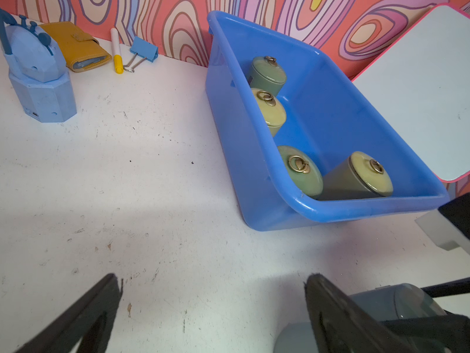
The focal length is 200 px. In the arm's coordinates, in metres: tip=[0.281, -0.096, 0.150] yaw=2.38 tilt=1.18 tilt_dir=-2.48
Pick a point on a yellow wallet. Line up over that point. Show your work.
Yellow wallet: pixel (85, 54)
Where the gripper would land: (165, 316)
Gap right in the picture ≈ -0.194 m
Gap up in the picture ≈ 0.343 m
Picture right, in the arm's axes = (cos(yaw), sin(yaw)) = (cos(2.38), sin(2.38)) = (-0.724, 0.690)
Picture up, in the arm's axes = (-sin(yaw), cos(yaw)) = (-0.690, -0.724)
Move = gap right · picture right + gap up · picture up = -0.194 · (-0.724, 0.690) + 0.343 · (-0.690, -0.724) = (-0.096, -0.382) m
New position = tip + move = (0.281, -0.096) + (-0.096, -0.382) = (0.185, -0.478) m
Distance to move = √((-0.096)² + (-0.382)²) = 0.394 m
Lined up to begin with (within 0.02 m)? 0.394 ≥ 0.02, so no
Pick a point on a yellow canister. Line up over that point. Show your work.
Yellow canister: pixel (270, 107)
Where the gripper would land: (165, 316)
Gap right in the picture ≈ 0.107 m
Gap up in the picture ≈ 0.240 m
Picture right, in the arm's axes = (cos(yaw), sin(yaw)) = (cos(2.38), sin(2.38)) = (-0.724, 0.690)
Picture up, in the arm's axes = (-sin(yaw), cos(yaw)) = (-0.690, -0.724)
Move = gap right · picture right + gap up · picture up = 0.107 · (-0.724, 0.690) + 0.240 · (-0.690, -0.724) = (-0.243, -0.100) m
New position = tip + move = (0.281, -0.096) + (-0.243, -0.100) = (0.038, -0.196) m
Distance to move = √((-0.243)² + (-0.100)²) = 0.263 m
Lined up to begin with (within 0.02 m)? 0.263 ≥ 0.02, so no
